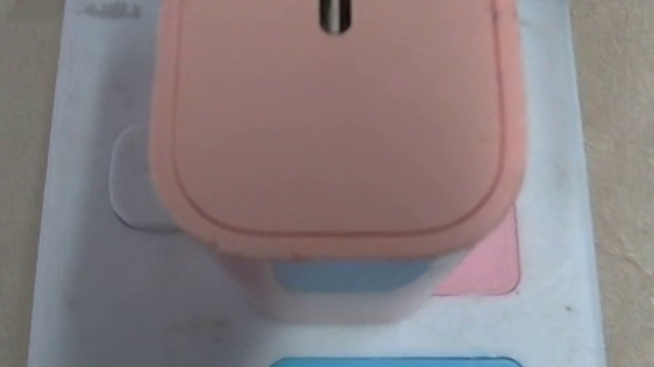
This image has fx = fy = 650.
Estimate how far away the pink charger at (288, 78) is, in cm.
5.2
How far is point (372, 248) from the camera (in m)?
0.050
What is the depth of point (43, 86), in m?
0.166
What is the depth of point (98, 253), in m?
0.087
